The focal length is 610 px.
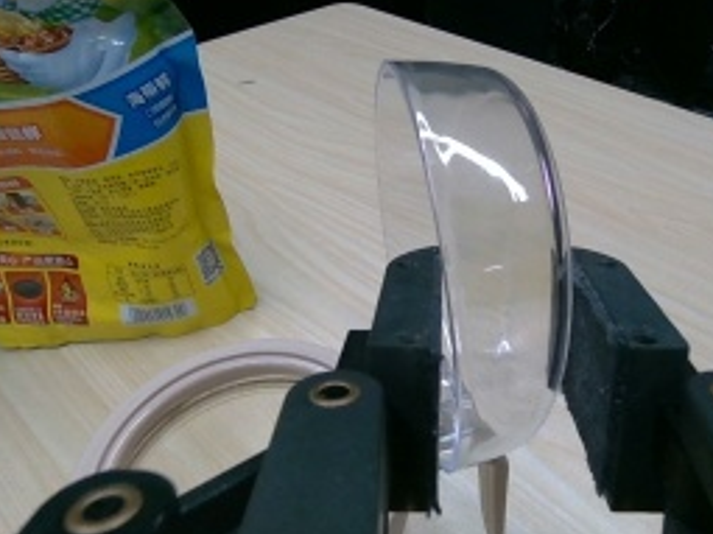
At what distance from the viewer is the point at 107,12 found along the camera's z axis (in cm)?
22.4

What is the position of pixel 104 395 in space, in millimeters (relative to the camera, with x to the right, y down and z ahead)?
(-111, 58, 293)

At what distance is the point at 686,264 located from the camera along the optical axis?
329 mm

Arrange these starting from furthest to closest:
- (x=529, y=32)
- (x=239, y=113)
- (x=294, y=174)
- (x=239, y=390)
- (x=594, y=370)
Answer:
(x=529, y=32) > (x=239, y=113) > (x=294, y=174) > (x=239, y=390) > (x=594, y=370)

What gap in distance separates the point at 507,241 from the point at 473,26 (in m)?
1.650

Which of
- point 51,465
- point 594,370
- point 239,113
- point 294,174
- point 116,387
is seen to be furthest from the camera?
point 239,113

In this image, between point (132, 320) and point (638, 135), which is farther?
point (638, 135)

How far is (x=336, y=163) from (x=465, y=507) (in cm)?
26.6

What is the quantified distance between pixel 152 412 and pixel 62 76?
0.428 ft

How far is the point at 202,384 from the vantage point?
0.570 feet

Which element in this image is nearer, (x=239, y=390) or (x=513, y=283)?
(x=513, y=283)

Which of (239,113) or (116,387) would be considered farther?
(239,113)

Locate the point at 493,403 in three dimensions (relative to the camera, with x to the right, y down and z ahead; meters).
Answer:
(0.020, 0.020, 0.089)

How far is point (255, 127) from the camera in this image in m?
0.482

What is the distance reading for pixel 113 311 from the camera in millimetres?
300

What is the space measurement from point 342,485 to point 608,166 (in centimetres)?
41.0

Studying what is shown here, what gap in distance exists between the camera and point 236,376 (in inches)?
6.95

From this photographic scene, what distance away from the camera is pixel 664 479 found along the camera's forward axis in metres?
0.074

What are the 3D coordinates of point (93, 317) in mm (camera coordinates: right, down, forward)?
(-120, 23, 303)

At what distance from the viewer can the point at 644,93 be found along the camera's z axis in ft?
5.758

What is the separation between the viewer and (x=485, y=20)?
5.147ft

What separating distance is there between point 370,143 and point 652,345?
1.301ft

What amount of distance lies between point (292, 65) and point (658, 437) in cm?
54.7
